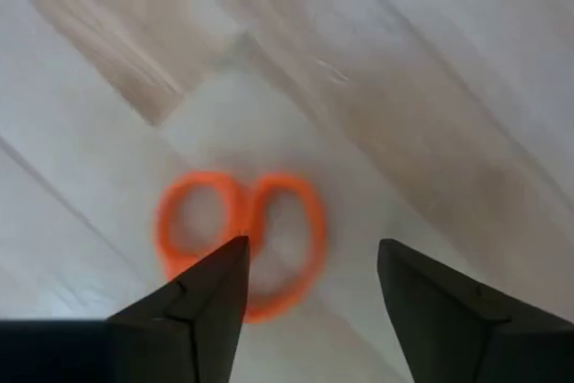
From the end effector fingertips to the scissors @ 243,201 it is 30 mm.
